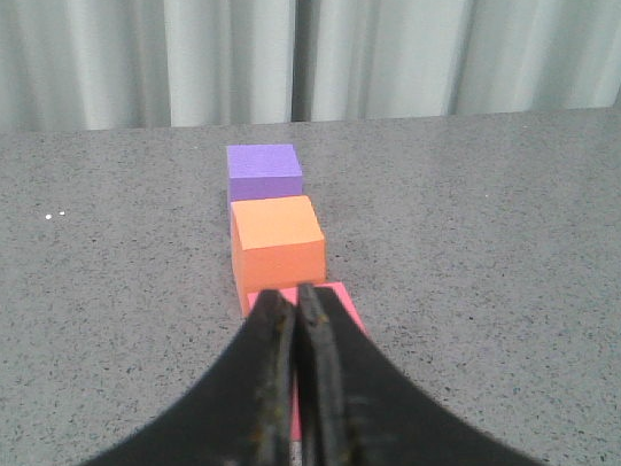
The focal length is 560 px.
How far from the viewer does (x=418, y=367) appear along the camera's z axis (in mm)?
376

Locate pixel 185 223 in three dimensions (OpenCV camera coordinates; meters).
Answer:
(-0.110, -0.009, 0.491)

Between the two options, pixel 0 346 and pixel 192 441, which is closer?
pixel 192 441

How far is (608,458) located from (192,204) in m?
0.366

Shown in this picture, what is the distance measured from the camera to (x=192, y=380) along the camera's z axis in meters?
0.353

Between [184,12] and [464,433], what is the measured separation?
60.0cm

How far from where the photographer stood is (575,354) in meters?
0.396

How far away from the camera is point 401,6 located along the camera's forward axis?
2.182ft

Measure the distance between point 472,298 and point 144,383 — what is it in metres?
0.243

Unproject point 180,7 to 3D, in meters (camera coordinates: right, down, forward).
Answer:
(-0.138, -0.239, 0.583)

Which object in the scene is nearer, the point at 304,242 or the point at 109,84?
the point at 304,242

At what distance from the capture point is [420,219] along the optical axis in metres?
0.520

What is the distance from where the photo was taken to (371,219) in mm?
515

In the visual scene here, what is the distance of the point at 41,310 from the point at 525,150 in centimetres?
52.5

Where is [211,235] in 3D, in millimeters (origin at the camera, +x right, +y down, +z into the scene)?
(-84, 2, 479)

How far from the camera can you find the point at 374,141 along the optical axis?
2.132ft

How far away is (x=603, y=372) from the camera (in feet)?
1.259

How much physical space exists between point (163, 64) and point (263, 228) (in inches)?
13.67

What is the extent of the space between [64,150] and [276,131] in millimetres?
233

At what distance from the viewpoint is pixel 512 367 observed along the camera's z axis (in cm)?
38.1

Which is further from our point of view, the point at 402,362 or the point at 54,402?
the point at 402,362

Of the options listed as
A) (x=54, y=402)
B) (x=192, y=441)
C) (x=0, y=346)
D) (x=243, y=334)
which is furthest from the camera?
(x=0, y=346)

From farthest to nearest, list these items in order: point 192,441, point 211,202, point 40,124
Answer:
point 40,124
point 211,202
point 192,441
